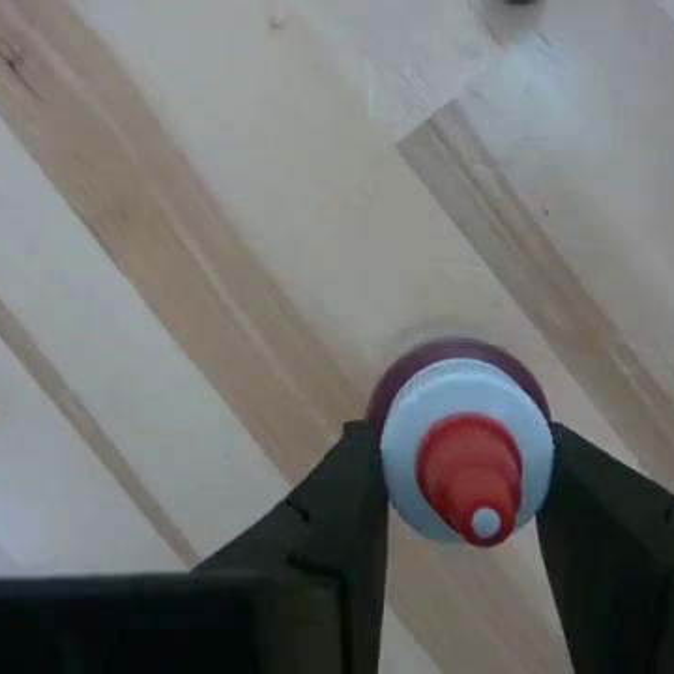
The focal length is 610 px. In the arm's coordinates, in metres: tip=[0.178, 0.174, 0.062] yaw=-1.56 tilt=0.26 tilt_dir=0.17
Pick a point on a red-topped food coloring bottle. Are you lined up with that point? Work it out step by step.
Red-topped food coloring bottle: pixel (463, 459)
Where the gripper would land: (459, 444)
Offset right in the image ~ -0.001 m
Offset up in the image ~ 0.005 m (measured parallel to the ground, though from here the point appears below the landing spot)
Image right, in the arm's axes = (cos(yaw), sin(yaw)) = (cos(-1.56), sin(-1.56)) = (0.011, -1.000)
Image up, in the arm's axes = (-sin(yaw), cos(yaw)) = (1.000, 0.011)
Move = offset right * image right + offset up * image up = -0.001 * (0.011, -1.000) + 0.005 * (1.000, 0.011) = (0.005, 0.001) m
Target = tip + move = (0.178, 0.174) + (0.005, 0.001) = (0.183, 0.175) m
Length of the move = sqrt(0.005**2 + 0.001**2) = 0.005 m
Lined up (within 0.02 m)? 0.005 < 0.02, so yes
